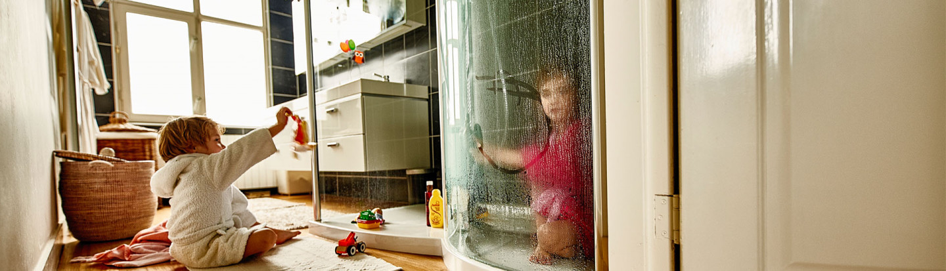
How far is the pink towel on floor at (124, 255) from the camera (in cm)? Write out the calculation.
Edge pixels: (70, 262), (170, 240)
Physical span: about 34.1 cm
Span in the image = sqrt((170 - 70)^2 + (262 - 240)^2) = 102 px
Focal length: about 430 px
Depth = focal length * physical span / span in the image = 430 * 34.1 / 102 = 143.8 cm
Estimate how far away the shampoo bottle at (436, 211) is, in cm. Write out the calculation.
Edge pixels: (436, 188), (435, 228)
Physical span: about 14.3 cm
Span in the image = sqrt((436 - 435)^2 + (228 - 188)^2) = 40 px
Depth = focal length * physical span / span in the image = 430 * 14.3 / 40 = 153.7 cm
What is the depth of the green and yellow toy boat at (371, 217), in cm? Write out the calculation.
Edge pixels: (356, 219), (383, 219)
Physical span: about 10.1 cm
Span in the image = 383 - 356 = 27 px
Depth = focal length * physical span / span in the image = 430 * 10.1 / 27 = 160.9 cm
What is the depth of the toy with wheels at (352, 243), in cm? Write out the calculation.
Edge pixels: (334, 247), (366, 247)
Physical span: about 10.1 cm
Span in the image = 366 - 334 = 32 px
Depth = focal length * physical span / span in the image = 430 * 10.1 / 32 = 135.7 cm
